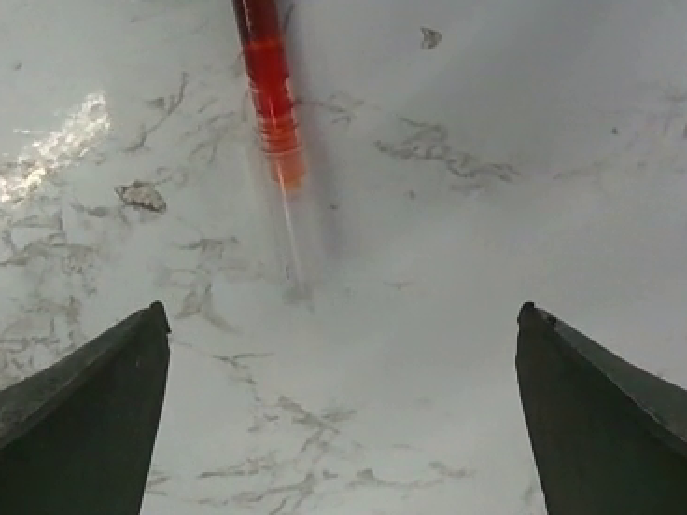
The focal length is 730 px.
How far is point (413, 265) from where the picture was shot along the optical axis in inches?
8.15

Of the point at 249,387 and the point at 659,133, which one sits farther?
the point at 249,387

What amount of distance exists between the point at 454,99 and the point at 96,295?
10.8 centimetres

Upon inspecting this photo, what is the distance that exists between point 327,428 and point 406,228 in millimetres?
73

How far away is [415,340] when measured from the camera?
0.723 feet

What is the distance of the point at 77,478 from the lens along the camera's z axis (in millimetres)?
103

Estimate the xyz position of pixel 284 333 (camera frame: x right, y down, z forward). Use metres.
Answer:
(-0.017, 0.022, 0.212)

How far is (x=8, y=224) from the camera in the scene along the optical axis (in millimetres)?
184

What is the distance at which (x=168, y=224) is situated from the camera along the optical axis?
0.190 m

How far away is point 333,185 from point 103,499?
0.333 feet

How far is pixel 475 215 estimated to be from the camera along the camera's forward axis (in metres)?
0.202

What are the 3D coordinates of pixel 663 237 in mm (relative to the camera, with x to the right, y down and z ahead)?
(95, -6, 215)

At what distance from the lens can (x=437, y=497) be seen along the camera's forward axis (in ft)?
0.840

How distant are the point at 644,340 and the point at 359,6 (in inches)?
5.58

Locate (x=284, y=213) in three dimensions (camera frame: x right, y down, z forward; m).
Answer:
(-0.015, -0.012, 0.193)

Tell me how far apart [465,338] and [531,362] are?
0.269ft

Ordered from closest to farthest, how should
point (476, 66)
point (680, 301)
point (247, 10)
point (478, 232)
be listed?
point (247, 10)
point (476, 66)
point (478, 232)
point (680, 301)

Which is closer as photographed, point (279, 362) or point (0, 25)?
point (0, 25)

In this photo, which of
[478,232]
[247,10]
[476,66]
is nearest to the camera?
[247,10]

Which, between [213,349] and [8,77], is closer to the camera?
[8,77]

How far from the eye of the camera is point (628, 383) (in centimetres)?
10.4

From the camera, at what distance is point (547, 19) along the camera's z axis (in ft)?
0.580
